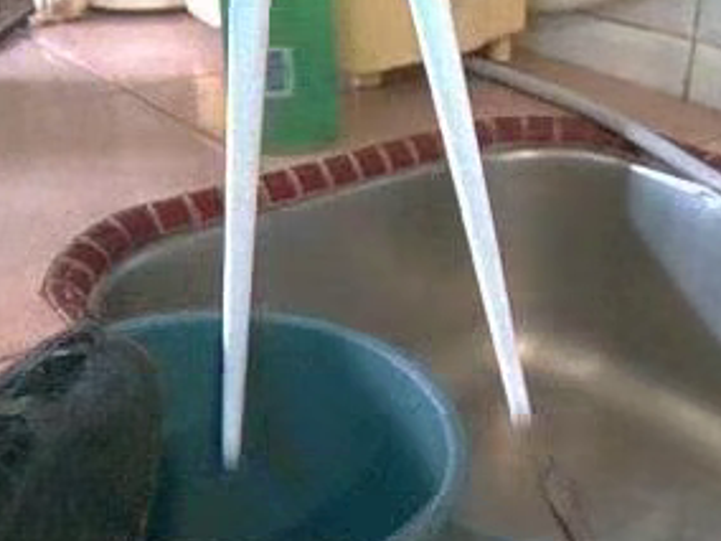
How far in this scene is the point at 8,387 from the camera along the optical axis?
0.277 ft

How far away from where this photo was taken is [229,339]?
0.632 feet

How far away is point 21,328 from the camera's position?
0.387 m

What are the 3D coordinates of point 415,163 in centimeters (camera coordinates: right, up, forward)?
(3.1, 5.7, 55.7)

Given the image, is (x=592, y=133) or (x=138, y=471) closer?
(x=138, y=471)

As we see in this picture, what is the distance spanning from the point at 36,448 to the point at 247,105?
10.1 centimetres

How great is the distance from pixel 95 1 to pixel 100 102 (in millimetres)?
228

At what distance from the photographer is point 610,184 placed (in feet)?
1.859

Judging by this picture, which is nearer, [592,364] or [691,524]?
[691,524]

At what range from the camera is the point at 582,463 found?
556mm

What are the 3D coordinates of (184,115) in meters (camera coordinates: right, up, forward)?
(-0.101, 0.089, 0.606)

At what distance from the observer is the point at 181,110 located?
616 mm

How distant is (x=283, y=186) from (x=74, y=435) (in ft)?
1.446

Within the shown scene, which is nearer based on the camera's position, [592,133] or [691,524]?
[691,524]

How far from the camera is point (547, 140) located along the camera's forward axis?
1.910 feet

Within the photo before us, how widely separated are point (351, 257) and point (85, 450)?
0.464 meters

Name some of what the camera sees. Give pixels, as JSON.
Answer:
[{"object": "cup", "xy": [305, 488]}]

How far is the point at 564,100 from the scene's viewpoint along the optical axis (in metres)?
0.605
